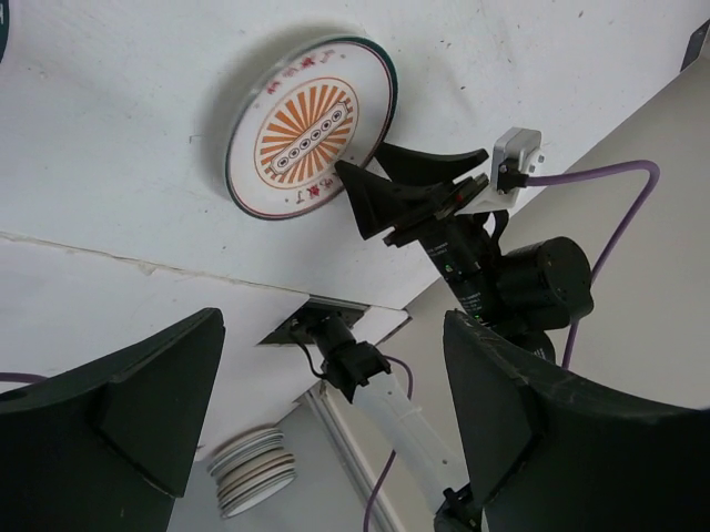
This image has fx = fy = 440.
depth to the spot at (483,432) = 4 in.
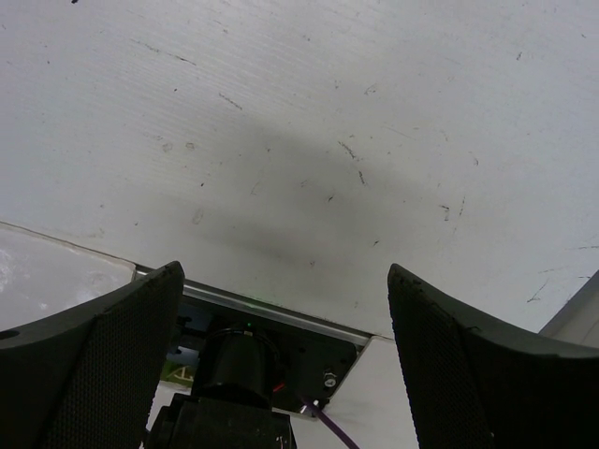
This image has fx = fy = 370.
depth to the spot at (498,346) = 3 in.
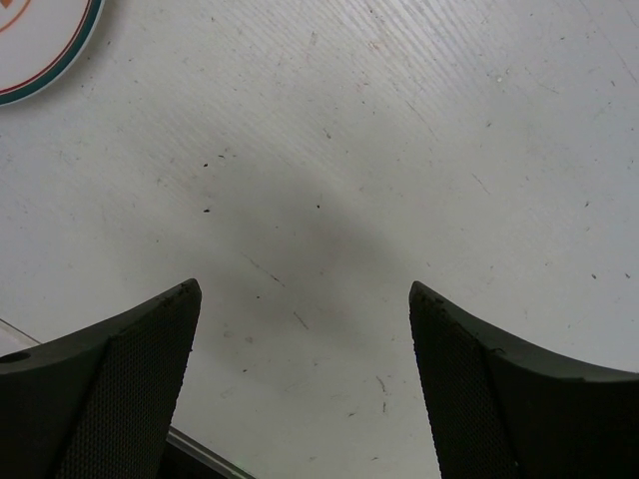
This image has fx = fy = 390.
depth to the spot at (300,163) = 9 in.
